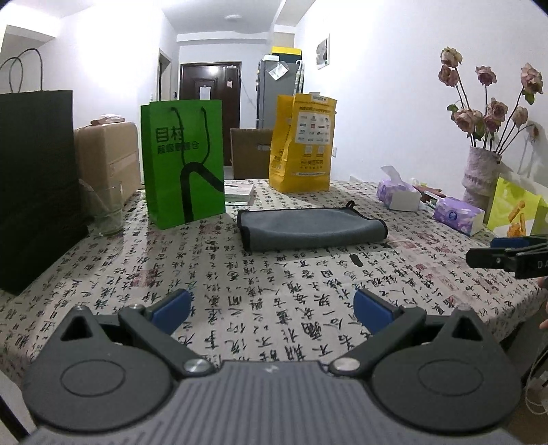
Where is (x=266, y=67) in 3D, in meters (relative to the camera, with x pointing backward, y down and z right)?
(-2.828, -2.062, -0.069)

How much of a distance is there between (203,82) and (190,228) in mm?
4698

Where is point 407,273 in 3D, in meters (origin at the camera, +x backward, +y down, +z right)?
(-0.392, 0.078, 0.231)

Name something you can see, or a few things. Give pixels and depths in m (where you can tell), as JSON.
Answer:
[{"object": "glass", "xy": [107, 212]}, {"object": "grey towel", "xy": [310, 228]}, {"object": "counter", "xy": [239, 294], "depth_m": 0.340}, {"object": "green bag", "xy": [185, 162], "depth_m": 0.508}]

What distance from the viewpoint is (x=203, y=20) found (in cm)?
297.3

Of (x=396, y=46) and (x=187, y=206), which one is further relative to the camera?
(x=396, y=46)

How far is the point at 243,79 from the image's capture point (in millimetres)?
4204

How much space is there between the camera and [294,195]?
764 millimetres

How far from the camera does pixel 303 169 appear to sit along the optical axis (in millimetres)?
762

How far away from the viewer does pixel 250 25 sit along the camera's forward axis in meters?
3.28

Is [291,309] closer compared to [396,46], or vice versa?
[291,309]

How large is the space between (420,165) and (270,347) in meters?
1.19

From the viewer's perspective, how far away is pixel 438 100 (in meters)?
0.87

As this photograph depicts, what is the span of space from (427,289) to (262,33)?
495.2cm

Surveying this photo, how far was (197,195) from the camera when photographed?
55.2 centimetres

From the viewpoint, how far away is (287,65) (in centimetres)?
282.4

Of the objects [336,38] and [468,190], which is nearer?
[468,190]

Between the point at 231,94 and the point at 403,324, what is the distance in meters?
5.00
